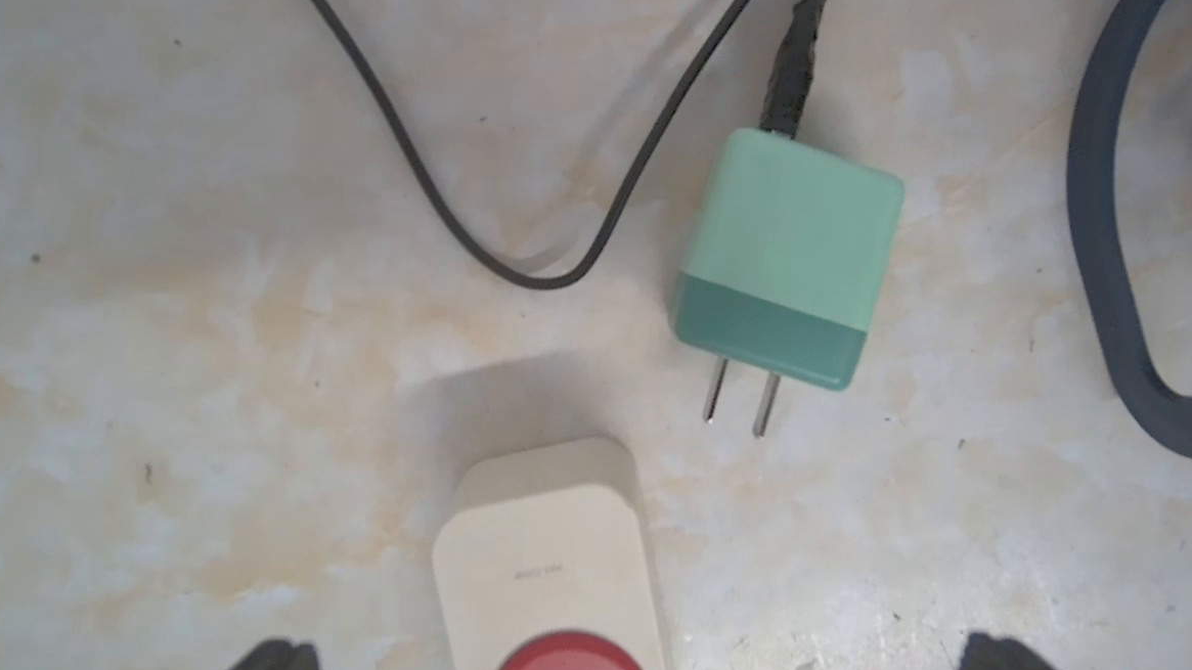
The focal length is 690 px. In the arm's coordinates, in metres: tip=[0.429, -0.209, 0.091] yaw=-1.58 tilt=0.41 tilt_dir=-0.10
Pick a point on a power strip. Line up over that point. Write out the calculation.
Power strip: at (543, 550)
Going straight down, the gripper lands at: (603, 502)
Offset right in the image ≈ -0.013 m
Offset up in the image ≈ -0.009 m
Image right, in the arm's axes = (cos(yaw), sin(yaw)) = (cos(-1.58), sin(-1.58)) = (-0.009, -1.000)
Image up, in the arm's axes = (-sin(yaw), cos(yaw)) = (1.000, -0.009)
Move = offset right · image right + offset up · image up = -0.013 · (-0.009, -1.000) + (-0.009) · (1.000, -0.009) = (-0.009, 0.013) m
Goal = tip + move = (0.429, -0.209) + (-0.009, 0.013) = (0.420, -0.196) m
Length of the move = √((-0.009)² + 0.013²) = 0.016 m
Lined up to begin with (within 0.02 m)? 0.016 < 0.02, so yes
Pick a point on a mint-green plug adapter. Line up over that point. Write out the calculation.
Mint-green plug adapter: at (802, 214)
Going straight down, the gripper lands at: (603, 502)
Offset right in the image ≈ 0.041 m
Offset up in the image ≈ 0.056 m
Image right, in the arm's axes = (cos(yaw), sin(yaw)) = (cos(-1.58), sin(-1.58)) = (-0.009, -1.000)
Image up, in the arm's axes = (-sin(yaw), cos(yaw)) = (1.000, -0.009)
Move = offset right · image right + offset up · image up = 0.041 · (-0.009, -1.000) + 0.056 · (1.000, -0.009) = (0.056, -0.042) m
Goal = tip + move = (0.429, -0.209) + (0.056, -0.042) = (0.485, -0.251) m
Length of the move = √(0.056² + (-0.042)²) = 0.070 m
Lined up to begin with (within 0.02 m)? 0.070 ≥ 0.02, so no
